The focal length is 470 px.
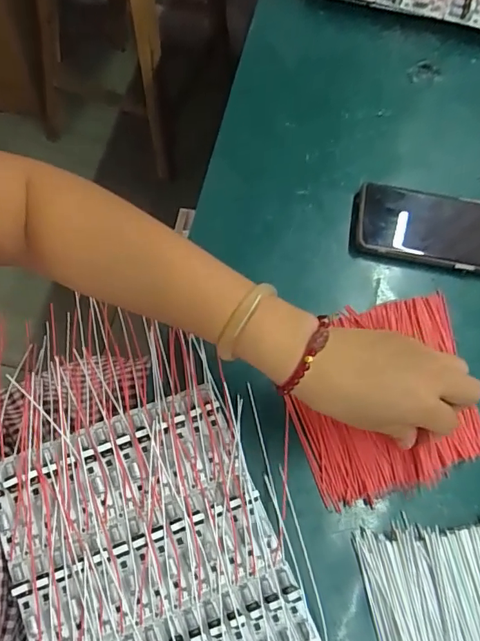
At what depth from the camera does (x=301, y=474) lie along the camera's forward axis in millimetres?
370

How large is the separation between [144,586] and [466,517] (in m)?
0.257

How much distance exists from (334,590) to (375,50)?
55.2 centimetres

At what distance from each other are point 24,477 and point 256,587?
0.193m

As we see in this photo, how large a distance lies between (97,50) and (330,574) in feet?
5.346

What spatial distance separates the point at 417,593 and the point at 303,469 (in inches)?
4.65

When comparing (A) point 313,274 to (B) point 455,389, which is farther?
(A) point 313,274

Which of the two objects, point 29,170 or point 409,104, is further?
point 409,104

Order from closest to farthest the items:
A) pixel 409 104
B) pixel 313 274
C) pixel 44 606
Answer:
pixel 44 606
pixel 313 274
pixel 409 104

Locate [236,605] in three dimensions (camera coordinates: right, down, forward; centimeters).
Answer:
(-0.2, 20.7, 31.0)

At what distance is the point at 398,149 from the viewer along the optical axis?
53.5cm

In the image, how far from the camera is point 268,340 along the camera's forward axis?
31.4 centimetres

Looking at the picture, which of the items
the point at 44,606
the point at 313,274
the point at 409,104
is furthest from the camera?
the point at 409,104

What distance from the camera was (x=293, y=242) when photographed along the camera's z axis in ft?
1.515

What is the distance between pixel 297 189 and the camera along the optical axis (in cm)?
49.0

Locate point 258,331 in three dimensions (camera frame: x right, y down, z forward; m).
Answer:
(0.010, 0.010, 0.315)

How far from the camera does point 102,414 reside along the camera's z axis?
35.3 cm

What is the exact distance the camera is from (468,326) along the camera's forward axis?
0.461m

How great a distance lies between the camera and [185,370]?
377 millimetres

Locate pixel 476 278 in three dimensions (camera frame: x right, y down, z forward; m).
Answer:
(0.211, -0.030, 0.476)

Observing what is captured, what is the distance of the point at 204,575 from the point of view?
0.317 meters

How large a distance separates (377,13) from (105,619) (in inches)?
26.29

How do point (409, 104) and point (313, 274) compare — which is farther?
point (409, 104)
